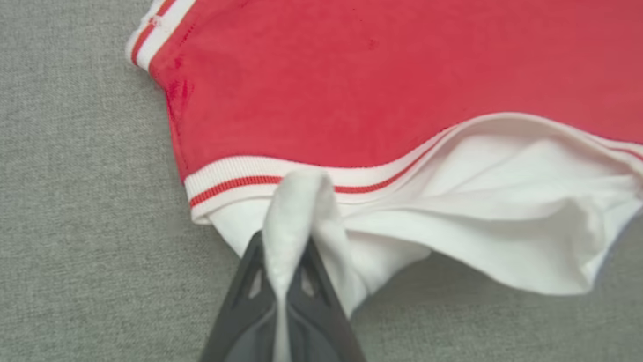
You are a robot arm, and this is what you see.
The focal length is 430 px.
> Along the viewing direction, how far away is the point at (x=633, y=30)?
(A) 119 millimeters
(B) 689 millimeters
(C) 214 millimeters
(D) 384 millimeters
(C) 214 millimeters
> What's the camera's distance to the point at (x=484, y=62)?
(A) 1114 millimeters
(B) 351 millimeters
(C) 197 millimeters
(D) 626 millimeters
(C) 197 millimeters
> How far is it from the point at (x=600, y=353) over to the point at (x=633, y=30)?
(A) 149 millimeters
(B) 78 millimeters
(A) 149 millimeters
